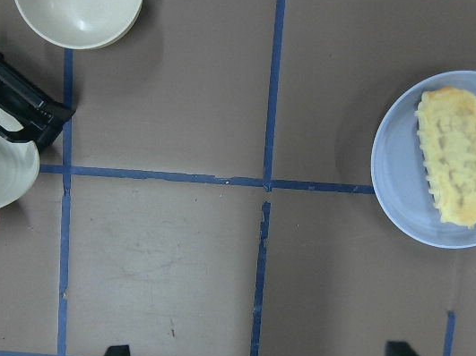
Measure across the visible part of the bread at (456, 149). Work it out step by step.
Physical span ≈ 15.5 cm
Edges: (443, 88), (473, 226)
Span in pixels = √((473 − 443)² + (226 − 88)²) = 141 px
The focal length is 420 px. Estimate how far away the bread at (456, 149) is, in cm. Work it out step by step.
Depth = focal length × physical span / span in pixels = 420 × 15.5 / 141 = 46.2 cm
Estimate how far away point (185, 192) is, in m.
0.498
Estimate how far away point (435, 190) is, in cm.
45.9
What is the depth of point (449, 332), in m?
0.516
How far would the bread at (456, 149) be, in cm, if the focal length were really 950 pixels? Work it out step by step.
Depth = focal length × physical span / span in pixels = 950 × 15.5 / 141 = 104.4 cm
